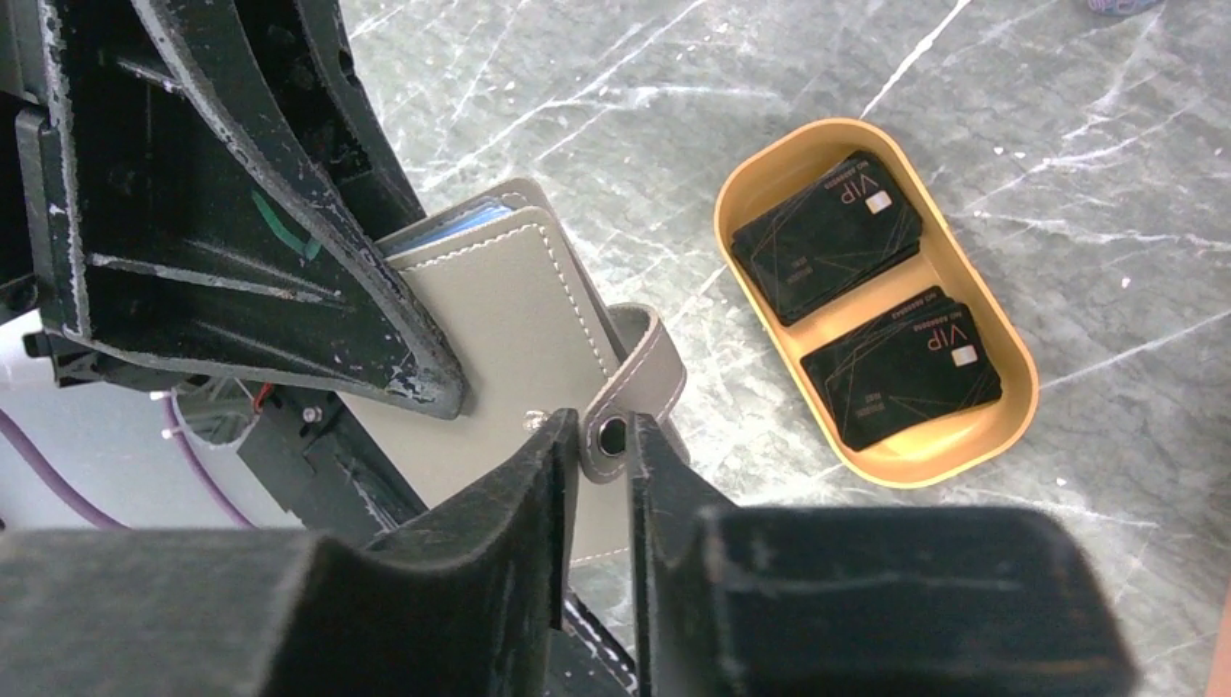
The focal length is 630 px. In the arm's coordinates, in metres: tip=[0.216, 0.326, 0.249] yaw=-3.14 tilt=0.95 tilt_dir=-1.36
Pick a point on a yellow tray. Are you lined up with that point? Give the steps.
Yellow tray: at (942, 446)
Spot straight below the gripper: (604, 424)
Offset right in the picture ≈ 0.113 m
Offset up in the picture ≈ -0.026 m
Picture right, in the arm's axes = (cos(yaw), sin(yaw)) = (cos(-3.14), sin(-3.14)) = (-1.000, -0.002)
Picture up, in the arm's axes = (-sin(yaw), cos(yaw)) = (0.002, -1.000)
Move = offset right × picture right + offset up × picture up = 0.113 × (-1.000, -0.002) + (-0.026) × (0.002, -1.000) = (-0.113, 0.026) m
Target = tip + move = (0.216, 0.326) + (-0.113, 0.026) = (0.103, 0.352) m
Length of the move = √((-0.113)² + 0.026²) = 0.116 m
Lined up (within 0.02 m)? 0.116 ≥ 0.02, so no
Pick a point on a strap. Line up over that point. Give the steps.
Strap: at (643, 388)
Spot straight below the gripper: (604, 424)
Offset right in the picture ≈ 0.007 m
Offset up in the picture ≈ 0.009 m
Picture right, in the arm's axes = (cos(yaw), sin(yaw)) = (cos(-3.14), sin(-3.14)) = (-1.000, -0.002)
Picture up, in the arm's axes = (-sin(yaw), cos(yaw)) = (0.002, -1.000)
Move = offset right × picture right + offset up × picture up = 0.007 × (-1.000, -0.002) + 0.009 × (0.002, -1.000) = (-0.007, -0.009) m
Target = tip + move = (0.216, 0.326) + (-0.007, -0.009) = (0.209, 0.317) m
Length of the move = √((-0.007)² + (-0.009)²) = 0.011 m
Lined up to begin with (within 0.02 m)? 0.011 < 0.02, so yes
